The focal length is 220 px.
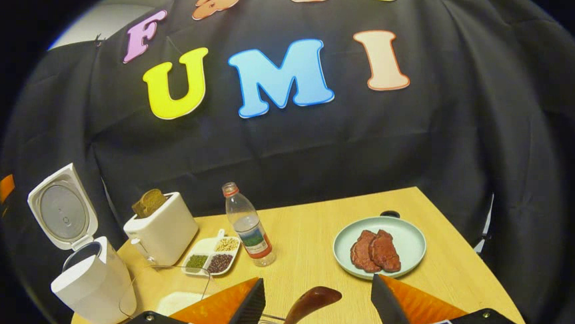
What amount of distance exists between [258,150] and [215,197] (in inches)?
11.31

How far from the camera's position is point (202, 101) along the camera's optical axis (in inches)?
29.31

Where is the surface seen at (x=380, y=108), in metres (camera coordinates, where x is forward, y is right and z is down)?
(0.660, 0.304, -0.215)

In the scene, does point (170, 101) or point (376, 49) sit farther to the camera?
point (170, 101)

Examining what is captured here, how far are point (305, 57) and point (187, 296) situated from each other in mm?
849

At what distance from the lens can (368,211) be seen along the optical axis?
557 mm

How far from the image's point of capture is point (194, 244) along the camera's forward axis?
58.3cm

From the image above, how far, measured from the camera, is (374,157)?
702 mm

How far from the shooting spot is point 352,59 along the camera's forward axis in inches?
25.00

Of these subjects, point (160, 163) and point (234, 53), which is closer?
point (234, 53)

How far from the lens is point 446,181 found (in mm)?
629

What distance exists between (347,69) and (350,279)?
690 mm

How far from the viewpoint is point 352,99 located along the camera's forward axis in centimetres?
66.9

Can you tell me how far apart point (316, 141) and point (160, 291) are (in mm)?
698

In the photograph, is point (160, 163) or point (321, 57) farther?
point (160, 163)

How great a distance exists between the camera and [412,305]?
0.075 meters

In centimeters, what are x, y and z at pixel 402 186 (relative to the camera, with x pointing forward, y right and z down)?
(71.2, 42.7, 9.4)
